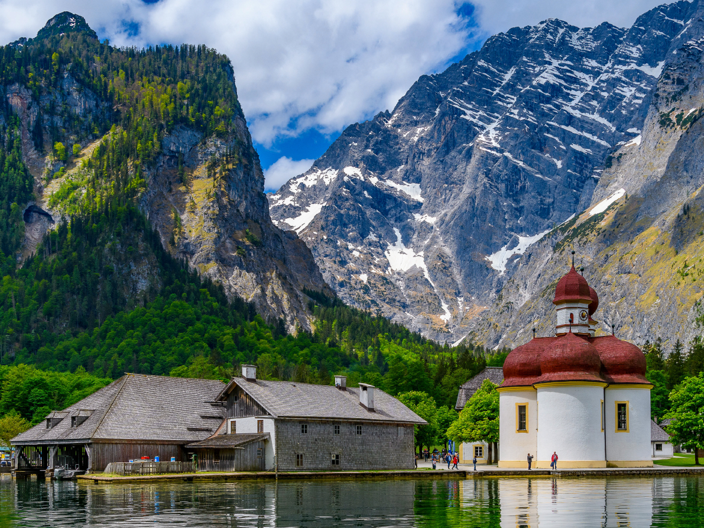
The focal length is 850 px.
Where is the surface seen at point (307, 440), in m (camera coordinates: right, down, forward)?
(-4.12, 16.37, 79.43)

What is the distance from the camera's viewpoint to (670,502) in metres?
43.9

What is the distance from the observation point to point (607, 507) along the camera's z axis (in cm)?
4073

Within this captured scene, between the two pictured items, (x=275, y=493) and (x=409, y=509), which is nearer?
(x=409, y=509)

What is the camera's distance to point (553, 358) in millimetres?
76831

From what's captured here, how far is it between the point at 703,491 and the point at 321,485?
26699 millimetres

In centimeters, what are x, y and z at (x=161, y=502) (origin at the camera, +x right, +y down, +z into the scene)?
(-1039, 1300, 4665)

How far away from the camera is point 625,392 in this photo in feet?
255

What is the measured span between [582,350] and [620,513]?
39717 mm

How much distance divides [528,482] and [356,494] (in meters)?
16.1

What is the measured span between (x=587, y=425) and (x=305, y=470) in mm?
25637

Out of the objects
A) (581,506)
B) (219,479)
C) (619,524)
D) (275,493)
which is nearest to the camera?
(619,524)

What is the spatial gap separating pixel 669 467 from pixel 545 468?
12.5 metres

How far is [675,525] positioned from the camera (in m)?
33.0

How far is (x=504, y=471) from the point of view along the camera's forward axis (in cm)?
7251

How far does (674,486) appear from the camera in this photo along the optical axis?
57241 millimetres

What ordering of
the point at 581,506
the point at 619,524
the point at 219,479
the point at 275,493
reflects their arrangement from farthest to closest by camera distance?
1. the point at 219,479
2. the point at 275,493
3. the point at 581,506
4. the point at 619,524

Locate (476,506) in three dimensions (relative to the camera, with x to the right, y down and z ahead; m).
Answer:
(6.20, 12.04, 42.47)

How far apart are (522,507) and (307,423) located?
40.5m

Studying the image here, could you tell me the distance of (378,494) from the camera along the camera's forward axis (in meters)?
52.7

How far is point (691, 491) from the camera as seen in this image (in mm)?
52271

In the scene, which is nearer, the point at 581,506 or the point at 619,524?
the point at 619,524

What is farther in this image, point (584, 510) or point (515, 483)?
point (515, 483)
